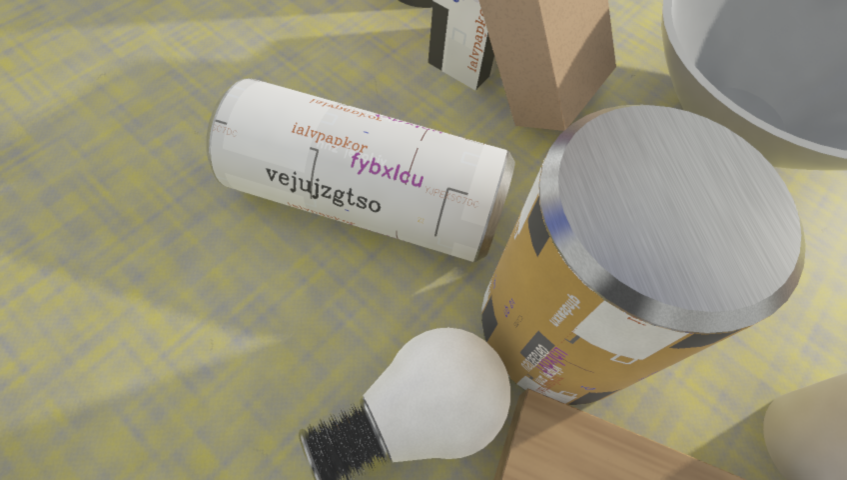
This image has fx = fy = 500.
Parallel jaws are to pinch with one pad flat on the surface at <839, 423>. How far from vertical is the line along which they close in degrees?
88

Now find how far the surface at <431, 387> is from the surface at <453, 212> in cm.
7.2

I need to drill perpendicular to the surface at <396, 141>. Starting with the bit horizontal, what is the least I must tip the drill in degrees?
88

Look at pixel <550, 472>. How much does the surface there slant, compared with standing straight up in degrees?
90

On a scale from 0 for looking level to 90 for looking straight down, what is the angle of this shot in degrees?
62

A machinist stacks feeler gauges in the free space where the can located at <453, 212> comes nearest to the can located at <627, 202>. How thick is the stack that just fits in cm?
0.6

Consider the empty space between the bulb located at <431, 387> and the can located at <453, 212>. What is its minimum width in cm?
3.5

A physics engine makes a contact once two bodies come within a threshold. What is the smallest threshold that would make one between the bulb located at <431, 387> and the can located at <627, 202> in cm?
0.5

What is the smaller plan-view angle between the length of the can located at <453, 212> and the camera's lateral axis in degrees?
17

